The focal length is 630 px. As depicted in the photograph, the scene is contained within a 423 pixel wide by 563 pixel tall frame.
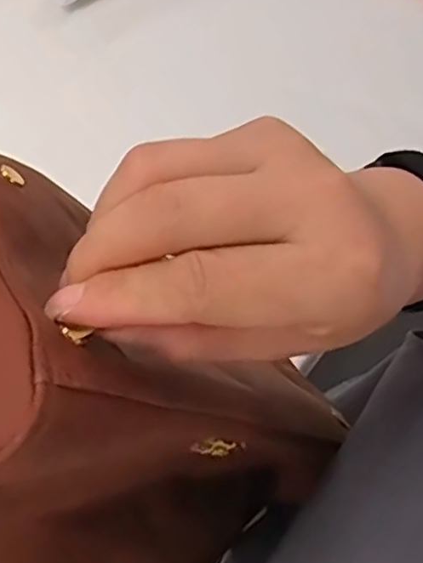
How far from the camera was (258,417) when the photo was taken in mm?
251

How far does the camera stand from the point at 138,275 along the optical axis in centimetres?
17.4

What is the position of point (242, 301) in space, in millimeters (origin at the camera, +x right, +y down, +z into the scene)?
(8, 4, 169)

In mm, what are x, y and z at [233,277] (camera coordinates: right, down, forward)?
(6, -2, 169)

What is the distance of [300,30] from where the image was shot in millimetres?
772

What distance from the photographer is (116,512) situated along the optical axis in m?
0.27

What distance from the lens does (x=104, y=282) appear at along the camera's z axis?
177 mm

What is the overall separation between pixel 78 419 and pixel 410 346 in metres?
0.20

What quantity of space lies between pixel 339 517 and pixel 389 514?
0.02 meters

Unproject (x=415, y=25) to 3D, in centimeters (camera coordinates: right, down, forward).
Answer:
(25.3, -31.8, 73.4)

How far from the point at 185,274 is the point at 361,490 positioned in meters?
0.15

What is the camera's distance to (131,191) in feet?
0.58

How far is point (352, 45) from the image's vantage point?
0.76 m

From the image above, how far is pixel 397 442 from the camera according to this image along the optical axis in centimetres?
27.7

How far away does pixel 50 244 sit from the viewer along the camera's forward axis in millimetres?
220
